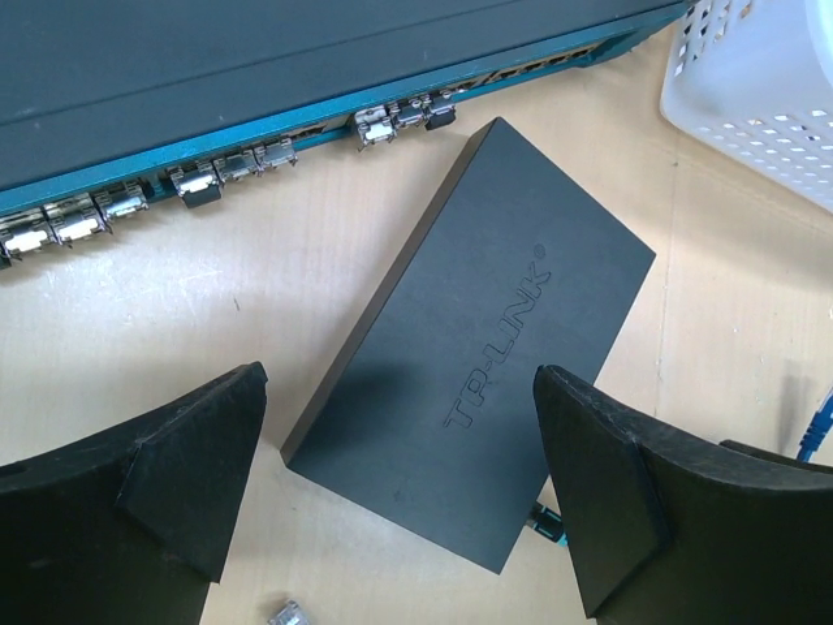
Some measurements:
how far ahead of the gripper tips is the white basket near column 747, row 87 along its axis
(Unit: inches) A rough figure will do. approx. 5 inches
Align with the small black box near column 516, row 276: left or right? right
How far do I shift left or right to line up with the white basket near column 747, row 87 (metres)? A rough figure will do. 0.14 metres right
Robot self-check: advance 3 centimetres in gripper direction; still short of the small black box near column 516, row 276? yes
